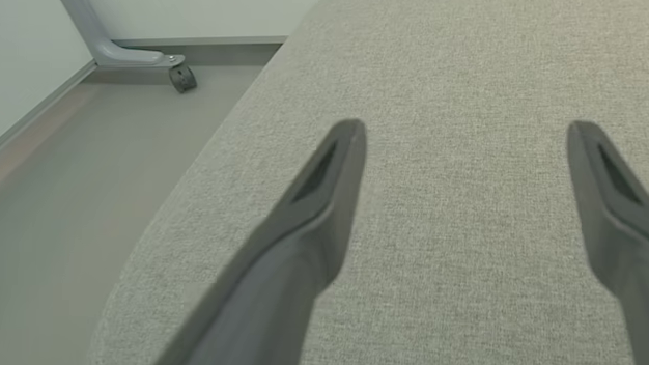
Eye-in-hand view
The distance from the camera to the point at x=586, y=163 is 82 millimeters.
The z-distance from the camera to the point at x=587, y=181 is 81 millimeters.
The scene depth at the point at x=527, y=65 is 308 millimeters.
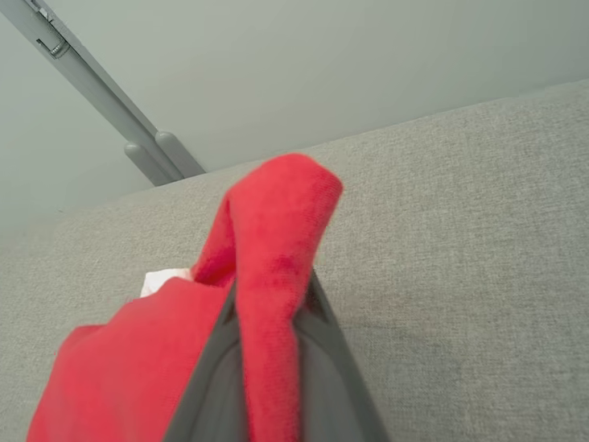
The distance from the camera to the point at x=534, y=62 is 490 millimeters.
The z-distance from the camera to the point at x=517, y=32 is 465 millimeters.
The scene depth at the point at x=78, y=34 is 527 millimeters.
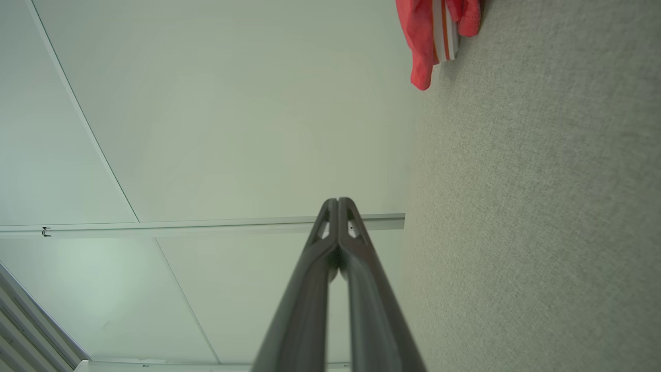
The distance from the camera to the point at x=442, y=310 is 264 millimeters.
The z-distance from the camera to the point at x=616, y=163 is 100 millimeters.
The scene depth at the point at x=483, y=154 is 185 millimeters.
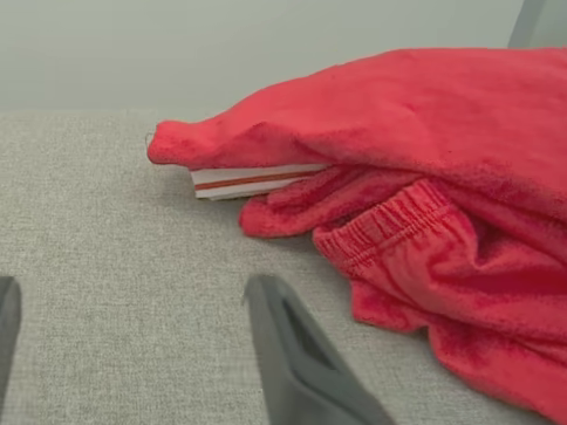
The distance from the camera to the point at x=248, y=145 is 286 millimeters.
The z-distance from the camera to the point at x=49, y=70 is 675 millimeters.
The scene depth at the point at x=42, y=386 is 203 millimeters.
